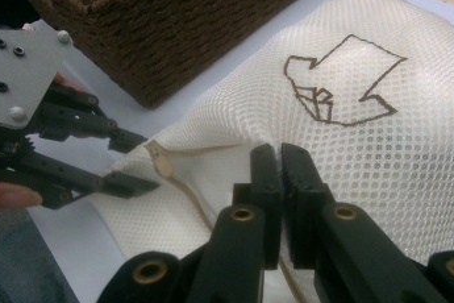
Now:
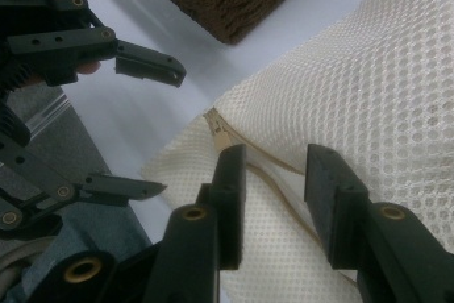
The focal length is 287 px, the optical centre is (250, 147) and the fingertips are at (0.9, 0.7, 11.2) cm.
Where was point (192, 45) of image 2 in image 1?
[119, 107]
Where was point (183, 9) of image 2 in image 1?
[113, 79]
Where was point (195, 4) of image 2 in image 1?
[121, 77]
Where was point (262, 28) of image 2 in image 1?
[176, 97]
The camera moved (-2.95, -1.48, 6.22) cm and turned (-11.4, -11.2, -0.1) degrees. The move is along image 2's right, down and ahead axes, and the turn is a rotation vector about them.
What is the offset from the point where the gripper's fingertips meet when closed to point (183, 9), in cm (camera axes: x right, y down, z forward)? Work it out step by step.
Same point in image 1: (113, 79)
Lens distortion: small
With the camera's turn undone = (113, 79) rotated by (11.4, 11.2, 0.1) degrees = (170, 22)
Shift in x = 170 - 183 = -13 px
Pixels from centre = 170 - 250 = -80 px
Depth = (focal length × move right - pixels from centre × move ahead) / shift = (287 × (-2.95) - (-80) × 6.22) / (-13) = (-846.65 - (-497.6)) / (-13) = -349.05 / (-13) = 26.9 cm
Right of the camera = (x - centre x) × depth / focal length = (183 - 250) × 26.9 / 287 = -6.3 cm
Down from the camera = (y - centre y) × depth / focal length = (9 - 147) × 26.9 / 287 = -12.9 cm
From the fingertips = (right, down, depth) - fingertips = (-6.3, -12.9, 26.9) - (0.9, 0.7, 11.2) = (-7.2, -13.6, 15.7) cm
Would the fingertips close on that exact spot? no
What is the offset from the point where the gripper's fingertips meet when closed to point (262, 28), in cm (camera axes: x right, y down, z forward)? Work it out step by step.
Same point in image 1: (176, 97)
Lens distortion: small
With the camera's turn undone = (176, 97) rotated by (11.4, 11.2, 0.1) degrees = (232, 38)
Shift in x = 232 - 262 = -30 px
Pixels from centre = 232 - 250 = -18 px
Depth = (focal length × move right - pixels from centre × move ahead) / shift = (287 × (-2.95) - (-18) × 6.22) / (-30) = (-846.65 - (-111.96)) / (-30) = -734.69 / (-30) = 24.5 cm
Right of the camera = (x - centre x) × depth / focal length = (262 - 250) × 24.5 / 287 = 1.0 cm
Down from the camera = (y - centre y) × depth / focal length = (28 - 147) × 24.5 / 287 = -10.2 cm
From the fingertips = (right, down, depth) - fingertips = (1.0, -10.2, 24.5) - (0.9, 0.7, 11.2) = (0.1, -10.9, 13.3) cm
Would the fingertips close on that exact spot? no
